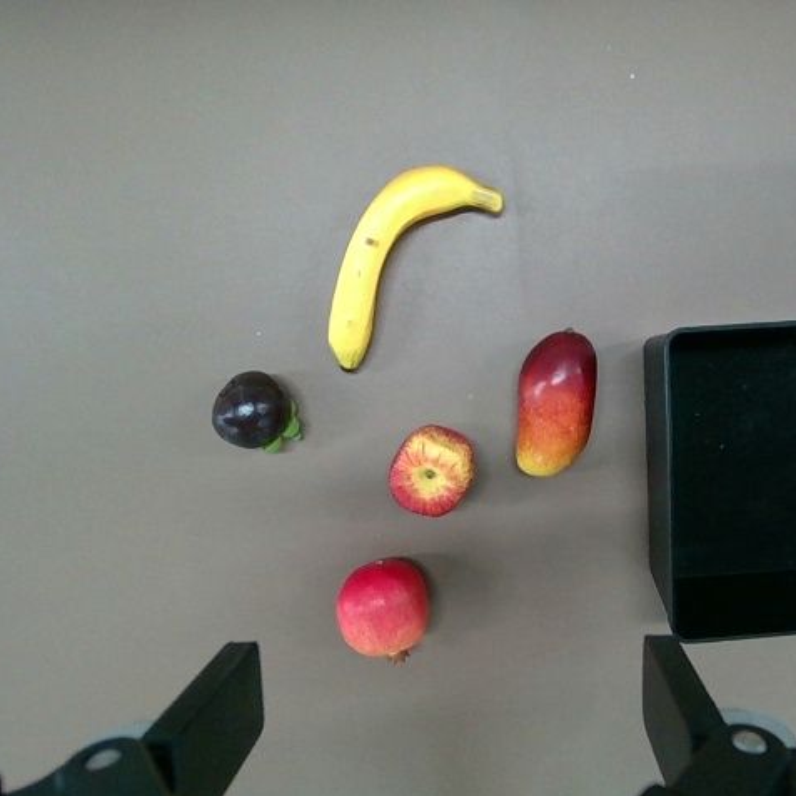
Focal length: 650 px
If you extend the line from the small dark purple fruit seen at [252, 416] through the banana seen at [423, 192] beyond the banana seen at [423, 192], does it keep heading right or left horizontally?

right

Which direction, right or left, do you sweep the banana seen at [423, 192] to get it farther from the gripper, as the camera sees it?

left

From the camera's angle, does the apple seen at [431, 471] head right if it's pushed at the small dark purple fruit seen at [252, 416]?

no

